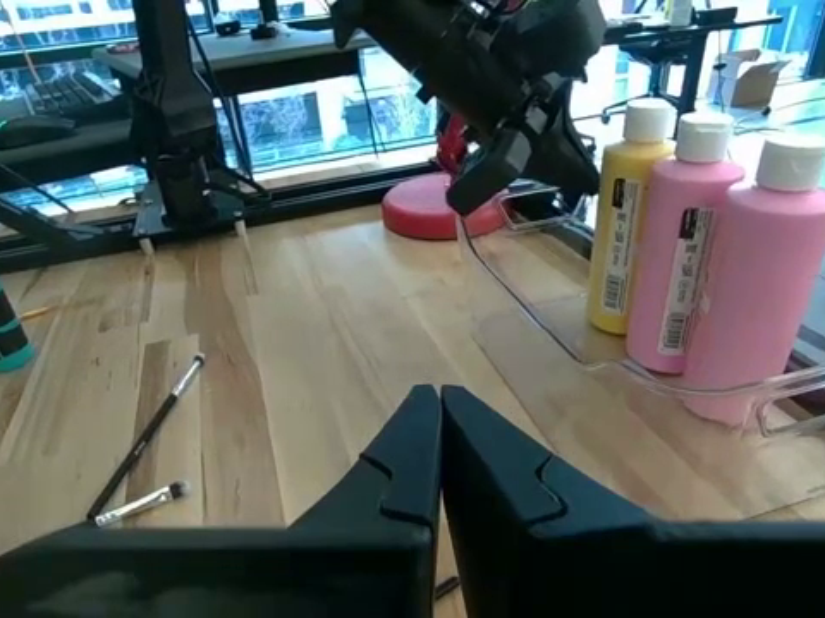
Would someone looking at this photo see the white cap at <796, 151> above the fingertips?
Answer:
yes
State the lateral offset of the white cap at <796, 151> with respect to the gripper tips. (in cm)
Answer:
17.6 centimeters right
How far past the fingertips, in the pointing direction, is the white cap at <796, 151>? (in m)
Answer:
0.169 meters
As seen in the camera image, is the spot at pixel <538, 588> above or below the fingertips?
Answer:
below
